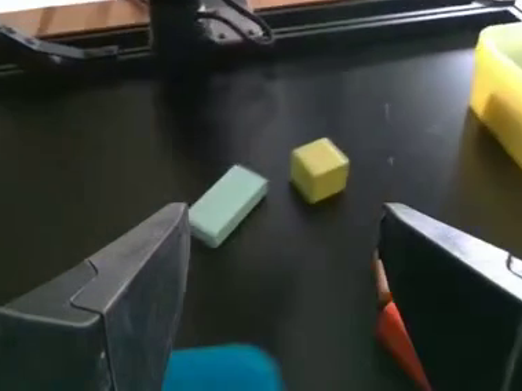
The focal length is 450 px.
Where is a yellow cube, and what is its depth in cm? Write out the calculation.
Position in the image: (320, 168)
Edge pixels: (293, 182), (346, 156)
Span in pixels = sqrt((346 - 293)^2 + (182 - 156)^2) = 59 px
Real span: about 4.3 cm
Depth = focal length * real span / span in pixels = 450 * 4.3 / 59 = 32.8 cm
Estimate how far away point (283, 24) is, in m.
0.505
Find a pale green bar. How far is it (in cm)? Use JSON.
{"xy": [227, 201], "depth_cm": 31.6}
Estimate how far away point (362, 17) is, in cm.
51.9
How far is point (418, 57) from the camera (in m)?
0.462
